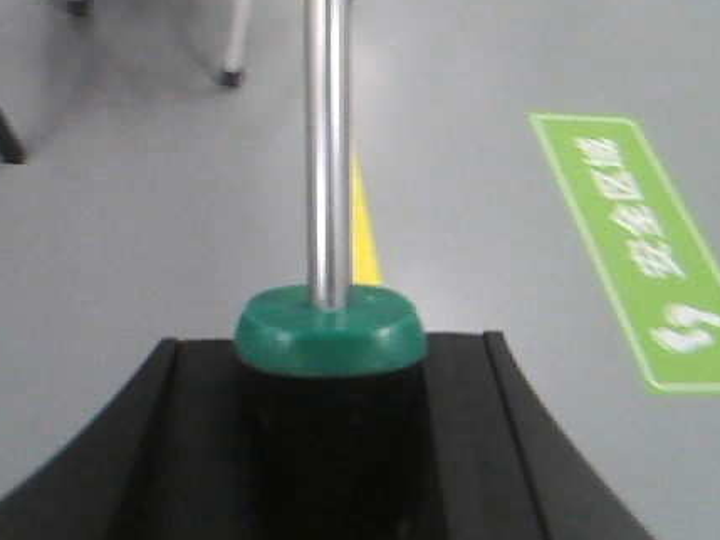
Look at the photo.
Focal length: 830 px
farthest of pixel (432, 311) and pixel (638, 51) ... Pixel (638, 51).
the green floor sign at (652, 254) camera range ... 1.7 m.
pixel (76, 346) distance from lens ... 1.3 m.
